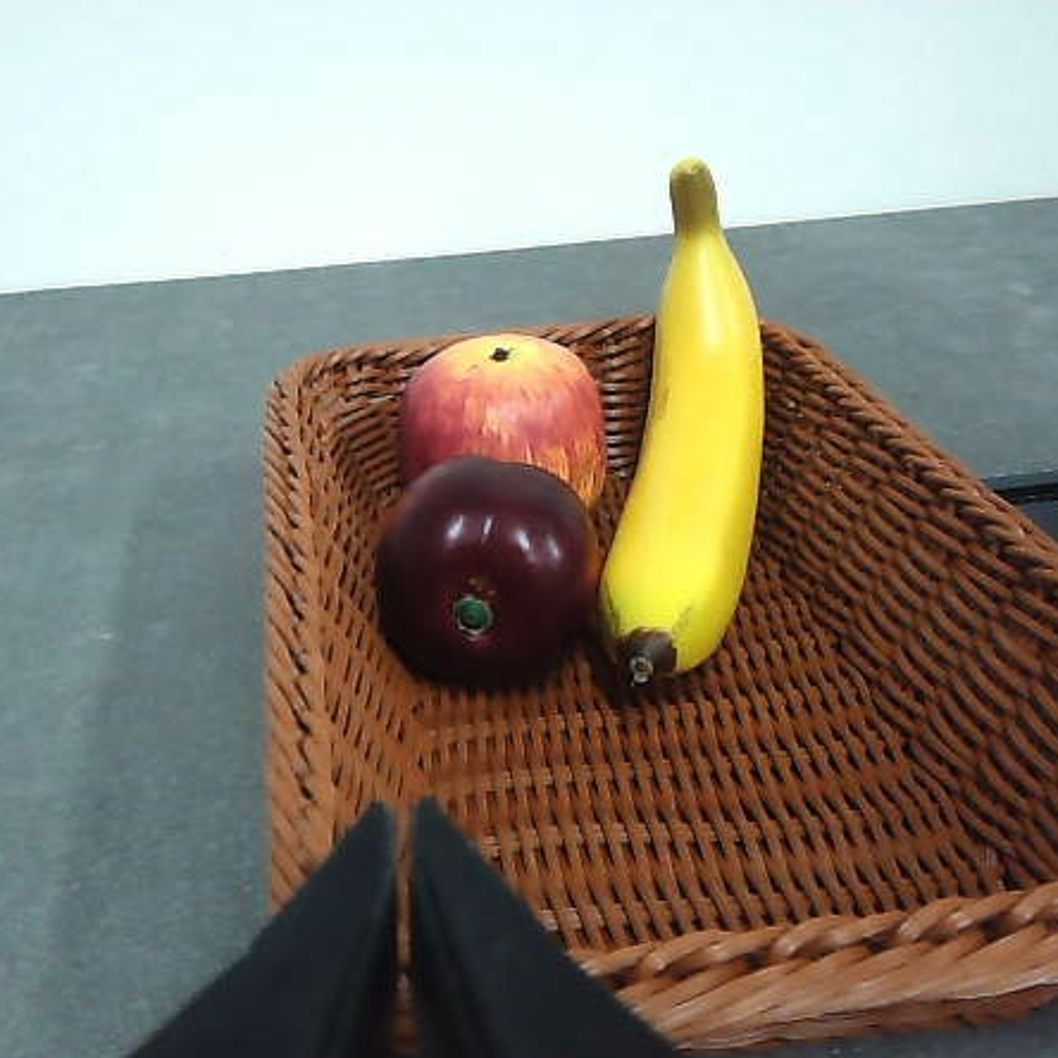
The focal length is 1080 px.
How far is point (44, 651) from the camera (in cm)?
36.2
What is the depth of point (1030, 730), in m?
0.26
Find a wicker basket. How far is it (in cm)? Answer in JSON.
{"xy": [866, 823], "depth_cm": 26.8}
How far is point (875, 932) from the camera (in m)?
0.18
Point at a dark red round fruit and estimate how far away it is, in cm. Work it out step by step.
Pixel: (489, 561)
Edge pixels: (469, 683), (504, 460)
Span in pixels = √((504 - 469)² + (683 - 460)²) = 226 px
Real span ≈ 6.4 cm
Distance = focal length × real span / span in pixels = 1080 × 6.4 / 226 = 30.6 cm
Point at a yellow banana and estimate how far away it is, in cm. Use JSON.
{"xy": [675, 570], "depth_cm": 29.6}
